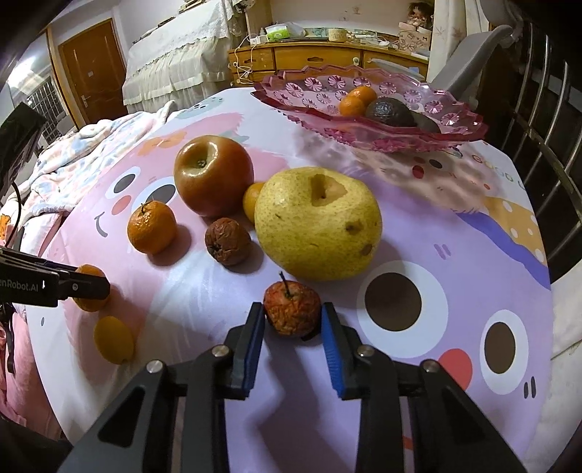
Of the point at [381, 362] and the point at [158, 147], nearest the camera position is the point at [381, 362].
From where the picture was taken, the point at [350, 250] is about 100 mm away.
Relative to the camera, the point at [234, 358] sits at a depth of 71 mm.
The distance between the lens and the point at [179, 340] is 125 mm.
